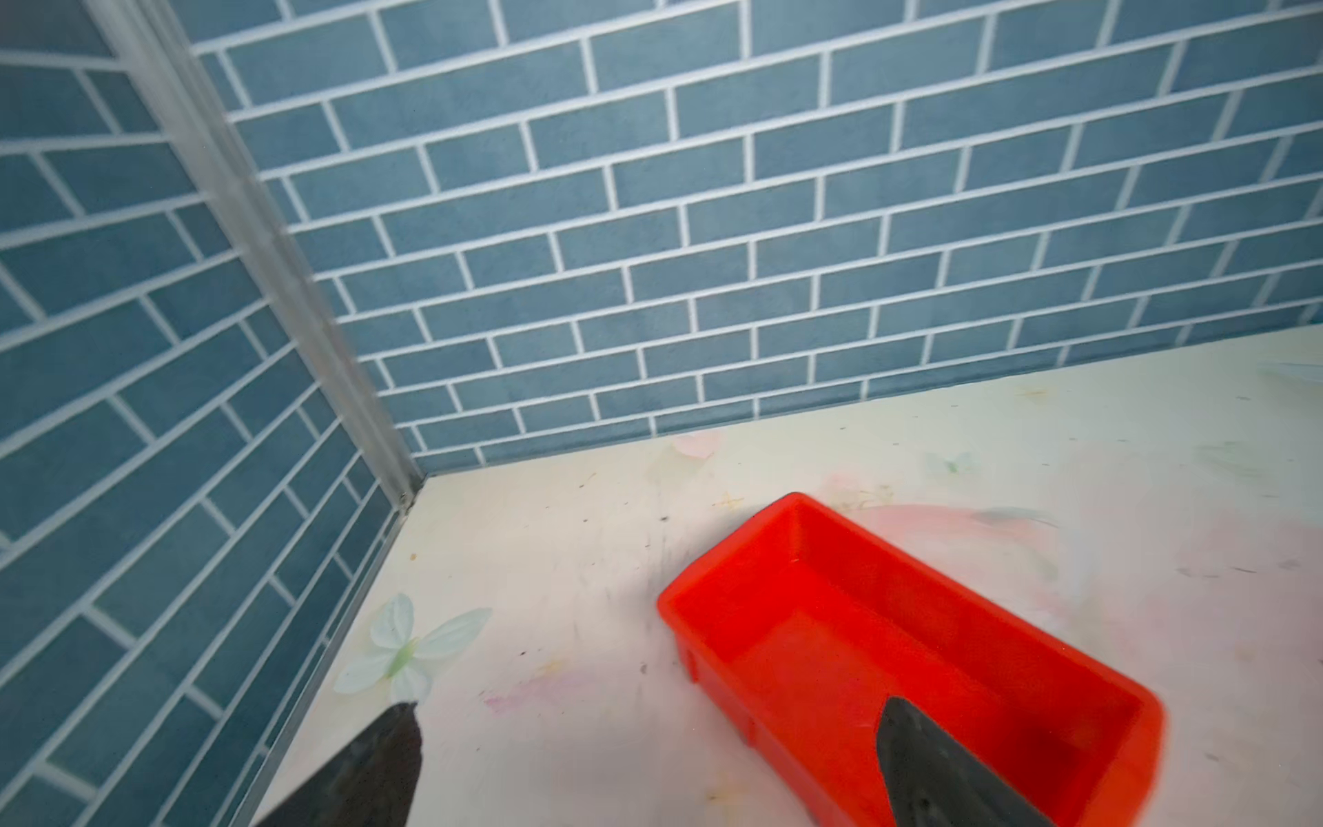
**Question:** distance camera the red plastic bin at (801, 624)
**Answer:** around 31.2 cm

